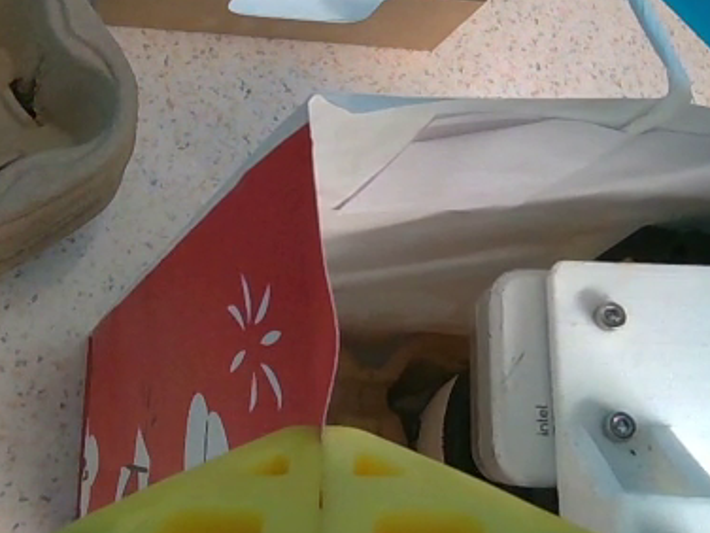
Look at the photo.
How much greater is the camera distance to the point at (199, 70) than to the point at (342, 447)?
29.1 centimeters

In this picture, how far from the camera is the point at (618, 513)?
12.3 centimeters

Can you tell how far the point at (369, 208) is from the camera?
15.8 centimeters

What's the camera depth reading for the point at (216, 152)?
37.0 centimeters

